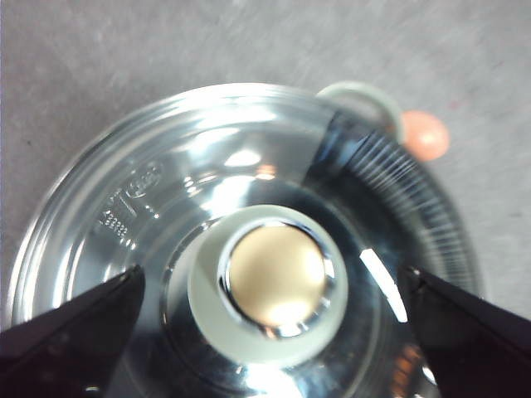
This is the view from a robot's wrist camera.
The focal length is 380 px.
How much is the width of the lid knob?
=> My estimate is 3.9 centimetres.
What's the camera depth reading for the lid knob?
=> Estimated at 14.5 centimetres.
